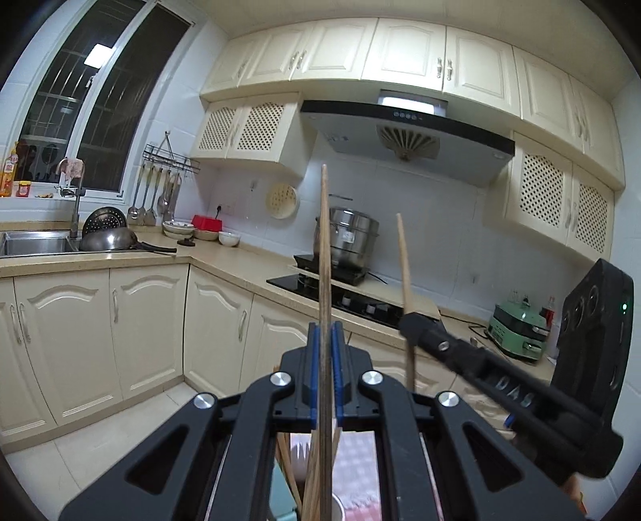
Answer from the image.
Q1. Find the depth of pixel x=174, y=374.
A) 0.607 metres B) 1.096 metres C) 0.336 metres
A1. B

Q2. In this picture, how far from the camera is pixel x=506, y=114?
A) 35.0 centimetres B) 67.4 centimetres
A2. B

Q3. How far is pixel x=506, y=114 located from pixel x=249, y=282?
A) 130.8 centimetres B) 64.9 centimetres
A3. A

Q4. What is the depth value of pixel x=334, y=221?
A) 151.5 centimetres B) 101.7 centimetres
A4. B

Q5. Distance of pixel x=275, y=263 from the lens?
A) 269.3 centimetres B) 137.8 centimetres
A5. B

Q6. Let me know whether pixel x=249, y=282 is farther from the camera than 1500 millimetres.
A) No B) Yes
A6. A

